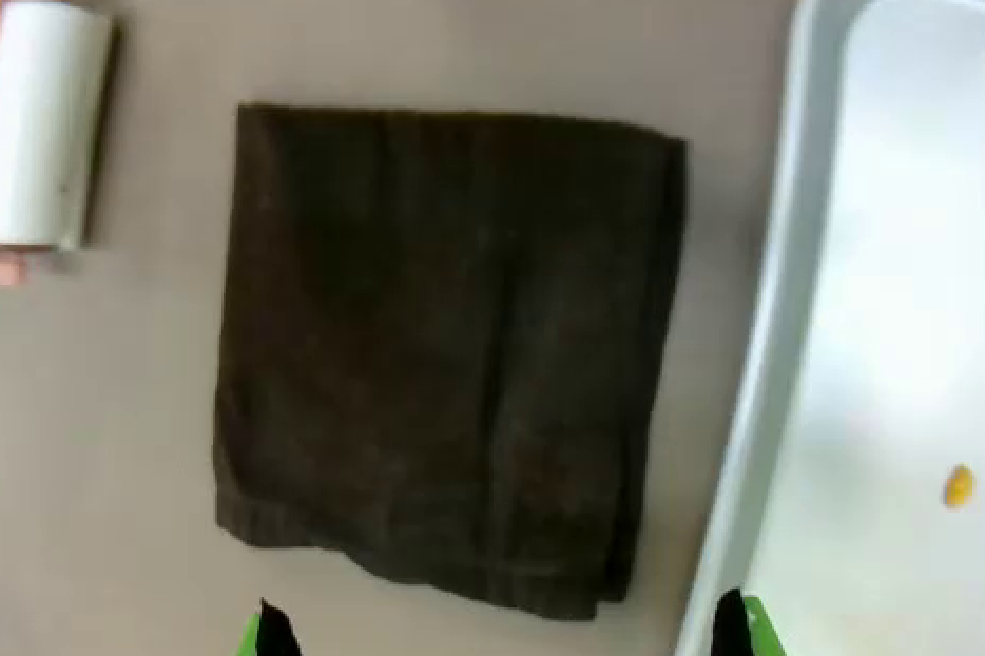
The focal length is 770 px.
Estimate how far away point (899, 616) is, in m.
0.213
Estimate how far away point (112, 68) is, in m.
0.301
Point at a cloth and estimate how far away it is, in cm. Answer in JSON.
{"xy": [448, 304], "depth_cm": 25.0}
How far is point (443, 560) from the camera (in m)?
0.258
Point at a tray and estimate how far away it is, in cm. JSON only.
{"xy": [954, 302], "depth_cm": 19.8}
